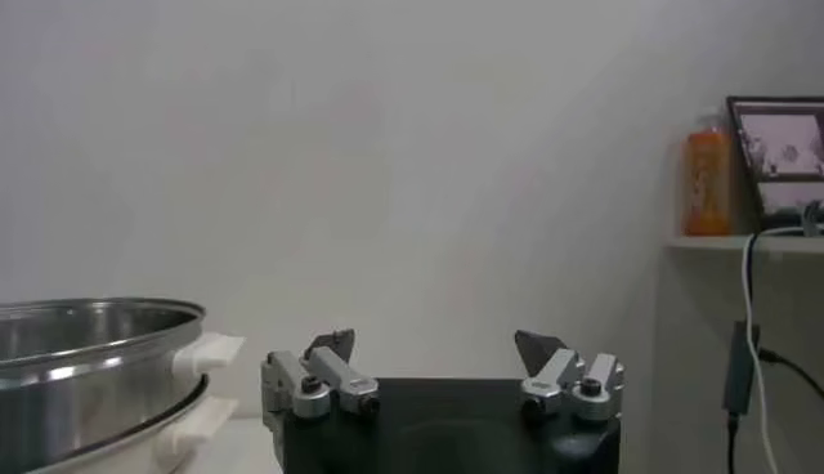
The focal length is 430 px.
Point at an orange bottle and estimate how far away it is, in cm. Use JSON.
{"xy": [708, 142], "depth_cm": 76.8}
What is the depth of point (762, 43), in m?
0.823
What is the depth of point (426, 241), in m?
0.710
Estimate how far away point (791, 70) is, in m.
0.832
